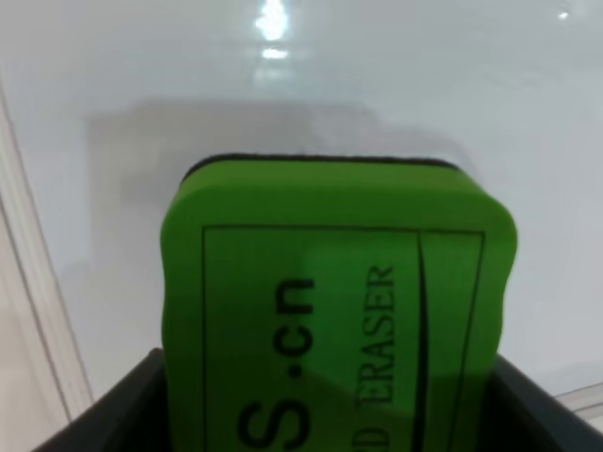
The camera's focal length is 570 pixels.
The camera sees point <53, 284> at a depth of 222 millimeters.
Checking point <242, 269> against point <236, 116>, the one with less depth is point <242, 269>.
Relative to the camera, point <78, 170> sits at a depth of 211 millimeters.
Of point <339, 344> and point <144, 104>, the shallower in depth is point <339, 344>.
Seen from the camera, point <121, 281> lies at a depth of 226 millimeters.
